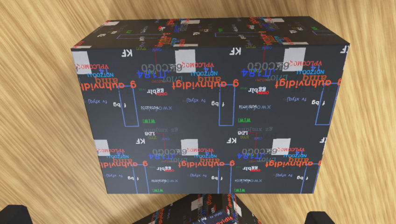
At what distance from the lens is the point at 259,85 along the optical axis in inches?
5.89

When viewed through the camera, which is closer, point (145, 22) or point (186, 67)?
point (186, 67)

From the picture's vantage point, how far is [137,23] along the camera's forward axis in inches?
7.32

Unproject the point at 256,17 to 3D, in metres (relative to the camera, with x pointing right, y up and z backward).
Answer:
(0.040, 0.063, -0.191)

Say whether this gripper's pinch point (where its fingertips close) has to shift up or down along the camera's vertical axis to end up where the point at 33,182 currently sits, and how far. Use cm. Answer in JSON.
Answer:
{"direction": "down", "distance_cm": 2.5}

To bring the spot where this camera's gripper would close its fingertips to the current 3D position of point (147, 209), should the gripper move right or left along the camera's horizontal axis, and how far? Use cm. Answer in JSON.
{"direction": "left", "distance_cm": 4.0}

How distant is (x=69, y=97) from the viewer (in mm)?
229

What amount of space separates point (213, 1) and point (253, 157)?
0.10 meters

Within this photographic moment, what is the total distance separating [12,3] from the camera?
0.19 metres

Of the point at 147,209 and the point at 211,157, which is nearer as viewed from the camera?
the point at 211,157

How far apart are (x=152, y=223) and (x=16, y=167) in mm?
138

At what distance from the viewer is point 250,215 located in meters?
0.28

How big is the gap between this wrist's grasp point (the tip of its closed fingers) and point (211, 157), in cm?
6.5

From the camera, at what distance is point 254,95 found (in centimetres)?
15.2

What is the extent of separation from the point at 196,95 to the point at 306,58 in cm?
5.8

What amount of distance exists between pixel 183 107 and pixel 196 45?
1.38 inches

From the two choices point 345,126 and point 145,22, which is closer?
point 145,22

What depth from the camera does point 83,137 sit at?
0.25 metres

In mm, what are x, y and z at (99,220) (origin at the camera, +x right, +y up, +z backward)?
(-104, -114, -302)

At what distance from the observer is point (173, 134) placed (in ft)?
0.55

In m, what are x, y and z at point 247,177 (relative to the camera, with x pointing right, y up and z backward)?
(0.032, -0.042, -0.182)

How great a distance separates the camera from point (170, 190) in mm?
189

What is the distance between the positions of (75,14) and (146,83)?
0.295 ft

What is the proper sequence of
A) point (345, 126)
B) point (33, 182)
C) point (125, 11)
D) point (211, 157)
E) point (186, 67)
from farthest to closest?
point (33, 182)
point (345, 126)
point (125, 11)
point (211, 157)
point (186, 67)

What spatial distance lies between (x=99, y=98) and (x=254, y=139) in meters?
0.09

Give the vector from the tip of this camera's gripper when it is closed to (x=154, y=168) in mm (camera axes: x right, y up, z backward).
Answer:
(-15, 8, -65)

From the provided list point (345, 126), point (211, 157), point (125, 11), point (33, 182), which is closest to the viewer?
point (211, 157)
